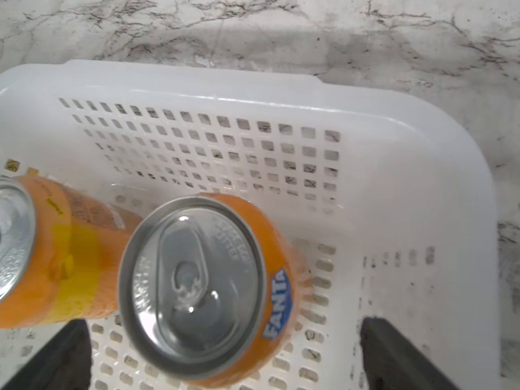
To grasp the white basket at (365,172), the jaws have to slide right.
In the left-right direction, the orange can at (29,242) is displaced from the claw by 3.0 inches left.
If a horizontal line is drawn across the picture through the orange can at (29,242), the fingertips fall below it.
